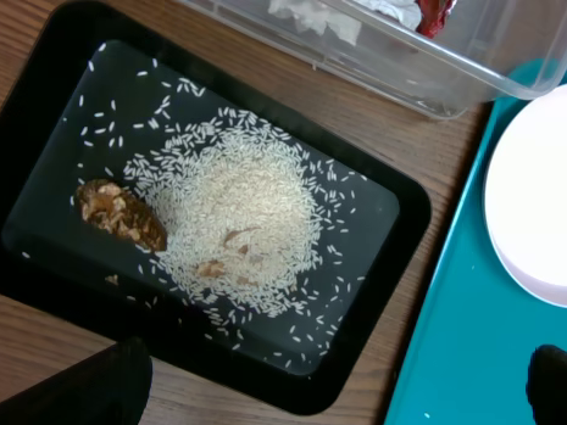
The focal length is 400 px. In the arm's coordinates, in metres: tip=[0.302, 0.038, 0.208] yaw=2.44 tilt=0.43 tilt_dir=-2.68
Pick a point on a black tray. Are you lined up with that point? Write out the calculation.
Black tray: at (14, 214)
Going straight down, the gripper lands at: (290, 246)
Offset right in the picture ~ -0.188 m
Offset up in the picture ~ 0.023 m
Picture right, in the arm's axes = (cos(yaw), sin(yaw)) = (cos(2.44), sin(2.44)) = (-0.764, 0.645)
Picture up, in the arm's axes = (-sin(yaw), cos(yaw)) = (-0.645, -0.764)
Move = offset right * picture right + offset up * picture up = -0.188 * (-0.764, 0.645) + 0.023 * (-0.645, -0.764) = (0.129, -0.139) m
New position = tip + move = (0.302, 0.038) + (0.129, -0.139) = (0.431, -0.101) m
Length of the move = sqrt(0.129**2 + (-0.139)**2) = 0.190 m
Lined up (within 0.02 m)? 0.190 >= 0.02, so no
